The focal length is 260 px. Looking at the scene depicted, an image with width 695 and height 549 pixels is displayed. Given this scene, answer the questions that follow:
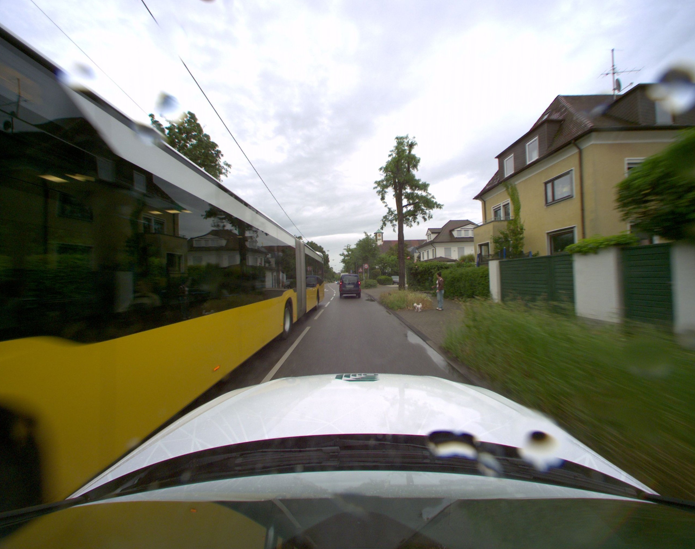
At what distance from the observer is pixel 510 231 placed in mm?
18313

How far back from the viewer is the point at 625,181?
4.48 m

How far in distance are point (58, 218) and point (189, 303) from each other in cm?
196

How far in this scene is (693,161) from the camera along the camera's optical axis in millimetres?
3465

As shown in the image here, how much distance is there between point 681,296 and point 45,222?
914 cm

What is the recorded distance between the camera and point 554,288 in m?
7.31

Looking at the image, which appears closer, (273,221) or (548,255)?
(273,221)

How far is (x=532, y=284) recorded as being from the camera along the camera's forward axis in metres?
8.21

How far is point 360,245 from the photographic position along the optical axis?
36.9 m

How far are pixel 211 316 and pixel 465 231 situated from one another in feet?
135

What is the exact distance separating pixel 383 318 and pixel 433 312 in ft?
6.64

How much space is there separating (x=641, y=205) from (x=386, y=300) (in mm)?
9946

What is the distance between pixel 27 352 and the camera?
1369 mm

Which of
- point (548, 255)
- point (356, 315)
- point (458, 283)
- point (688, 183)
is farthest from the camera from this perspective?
point (458, 283)

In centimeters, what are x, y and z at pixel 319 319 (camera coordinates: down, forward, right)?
(164, 965, -101)

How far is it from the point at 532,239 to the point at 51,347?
20623mm

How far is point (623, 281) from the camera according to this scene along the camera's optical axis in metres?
5.41

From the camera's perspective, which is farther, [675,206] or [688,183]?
[675,206]

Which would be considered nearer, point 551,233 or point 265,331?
point 265,331

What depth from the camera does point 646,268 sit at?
496 centimetres

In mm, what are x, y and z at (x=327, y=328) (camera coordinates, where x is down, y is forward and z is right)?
(1608, 7982, -586)

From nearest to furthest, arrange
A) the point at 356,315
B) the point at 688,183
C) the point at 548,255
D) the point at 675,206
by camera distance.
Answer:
1. the point at 688,183
2. the point at 675,206
3. the point at 548,255
4. the point at 356,315

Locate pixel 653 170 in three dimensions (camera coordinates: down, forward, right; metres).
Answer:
(-1.56, 3.87, 4.65)
